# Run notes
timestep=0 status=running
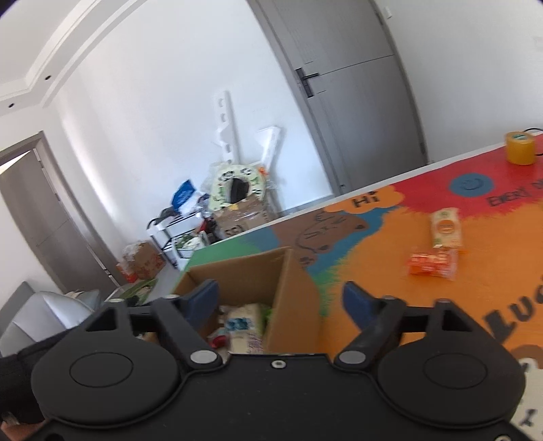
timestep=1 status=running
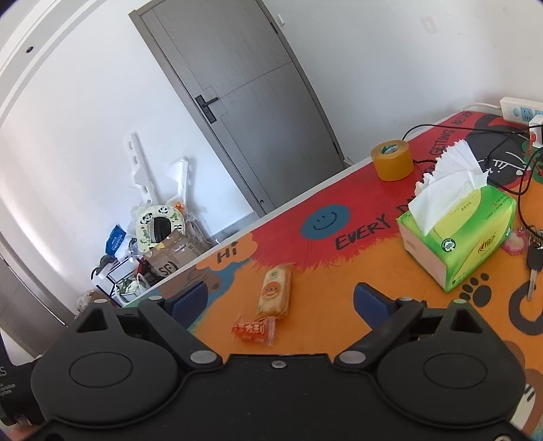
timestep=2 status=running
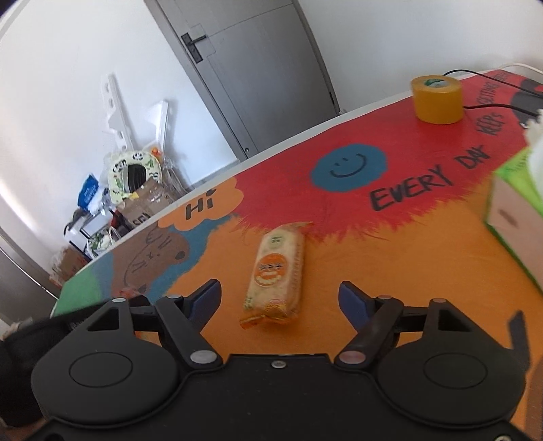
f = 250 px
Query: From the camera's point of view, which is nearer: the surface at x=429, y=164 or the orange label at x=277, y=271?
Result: the orange label at x=277, y=271
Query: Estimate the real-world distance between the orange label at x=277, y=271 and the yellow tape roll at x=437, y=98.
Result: 0.29 m
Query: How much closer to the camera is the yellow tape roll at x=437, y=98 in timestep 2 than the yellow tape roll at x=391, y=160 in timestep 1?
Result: 0.16 m
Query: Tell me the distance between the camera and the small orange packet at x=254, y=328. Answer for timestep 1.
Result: 0.30 m
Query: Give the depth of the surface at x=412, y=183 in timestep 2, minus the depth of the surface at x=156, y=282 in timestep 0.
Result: -1.92 m
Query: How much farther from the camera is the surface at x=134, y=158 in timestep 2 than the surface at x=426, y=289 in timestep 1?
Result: 1.03 m
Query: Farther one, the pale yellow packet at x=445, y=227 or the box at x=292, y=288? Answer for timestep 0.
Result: the pale yellow packet
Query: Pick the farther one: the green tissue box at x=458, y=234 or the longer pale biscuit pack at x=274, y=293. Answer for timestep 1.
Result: the longer pale biscuit pack
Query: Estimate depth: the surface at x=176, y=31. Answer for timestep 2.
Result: 1.13 m
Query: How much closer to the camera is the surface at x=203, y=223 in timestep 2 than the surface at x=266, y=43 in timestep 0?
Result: 1.12 m
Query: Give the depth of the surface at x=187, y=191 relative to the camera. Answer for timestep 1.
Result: 1.84 m
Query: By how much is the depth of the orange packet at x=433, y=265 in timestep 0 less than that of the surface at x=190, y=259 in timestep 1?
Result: 1.51 m
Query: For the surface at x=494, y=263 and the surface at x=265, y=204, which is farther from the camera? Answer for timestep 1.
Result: the surface at x=265, y=204
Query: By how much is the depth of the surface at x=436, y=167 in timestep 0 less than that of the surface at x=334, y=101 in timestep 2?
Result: 1.22 m
